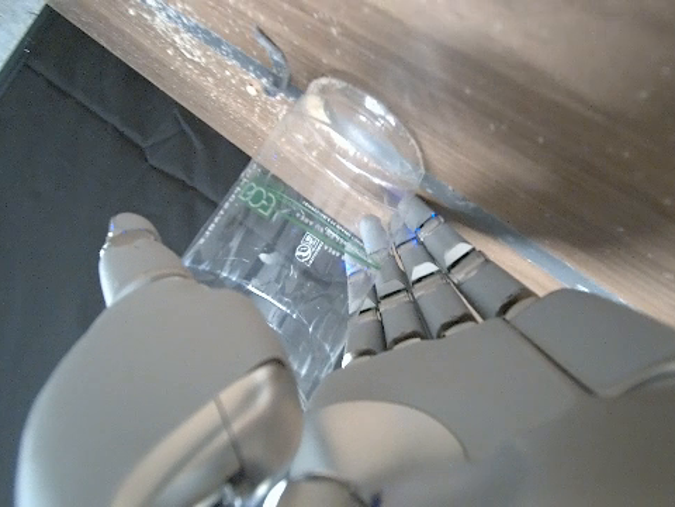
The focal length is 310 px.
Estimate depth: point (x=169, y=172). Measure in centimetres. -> 54.1 cm
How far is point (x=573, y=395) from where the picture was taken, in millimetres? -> 50 mm
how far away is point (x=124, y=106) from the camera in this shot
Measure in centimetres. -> 60.2 cm
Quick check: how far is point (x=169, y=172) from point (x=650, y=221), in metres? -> 0.602 m
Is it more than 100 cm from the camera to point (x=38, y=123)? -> no
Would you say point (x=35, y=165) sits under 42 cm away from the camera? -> no
